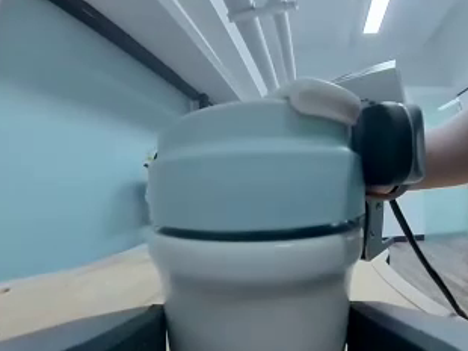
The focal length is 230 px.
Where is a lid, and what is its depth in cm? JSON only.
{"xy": [272, 165], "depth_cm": 5.3}
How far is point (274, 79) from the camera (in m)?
2.130
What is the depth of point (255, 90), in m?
2.349
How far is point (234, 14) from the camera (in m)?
1.172
